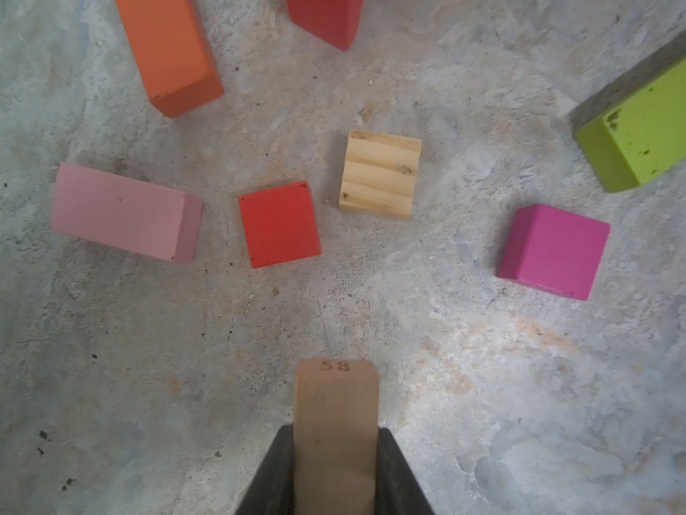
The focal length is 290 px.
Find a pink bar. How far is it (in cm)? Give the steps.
Pixel: (112, 209)
Edge pixels: (116, 247), (133, 179)
Span in pixels = √((133 - 116)² + (247 - 179)²) = 70 px
True span ≈ 2.9 cm
Depth = focal length × true span / span in pixels = 290 × 2.9 / 70 = 12.0 cm
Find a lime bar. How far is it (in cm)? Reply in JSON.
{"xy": [628, 147], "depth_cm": 11.1}
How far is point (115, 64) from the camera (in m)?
0.14
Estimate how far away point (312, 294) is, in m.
0.14
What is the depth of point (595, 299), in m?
0.13
